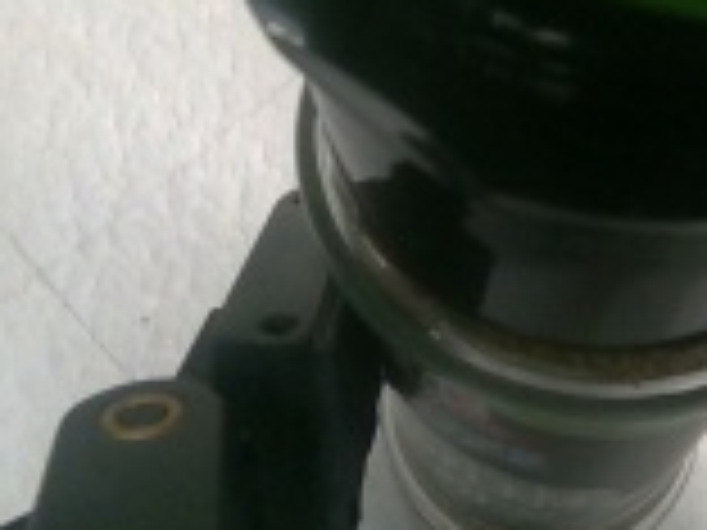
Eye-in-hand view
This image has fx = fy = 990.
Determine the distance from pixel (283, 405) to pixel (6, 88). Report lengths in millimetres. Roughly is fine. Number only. 123
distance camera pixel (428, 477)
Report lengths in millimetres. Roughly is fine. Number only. 100
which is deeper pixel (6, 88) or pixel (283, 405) pixel (6, 88)
